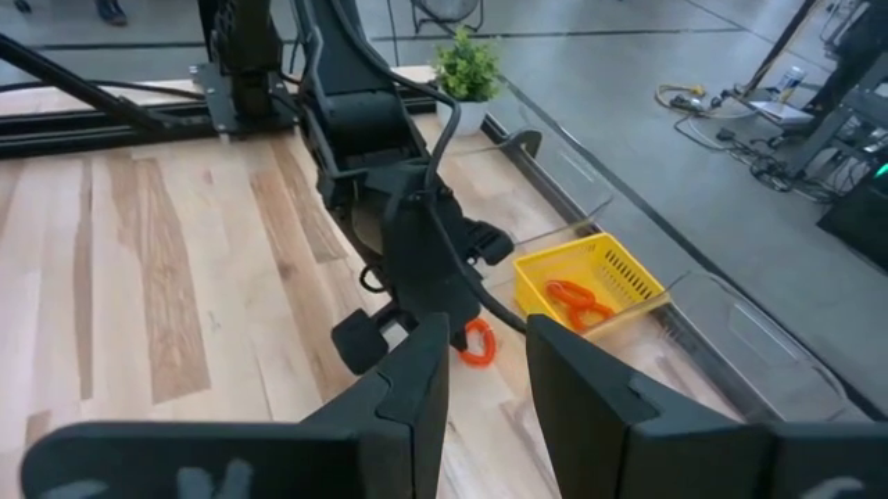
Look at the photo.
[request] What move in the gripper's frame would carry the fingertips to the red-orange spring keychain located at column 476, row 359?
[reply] Right: 2.1 centimetres / down: 21.4 centimetres / forward: 30.4 centimetres.
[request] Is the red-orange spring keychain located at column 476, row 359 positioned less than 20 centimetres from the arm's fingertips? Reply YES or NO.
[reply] NO.
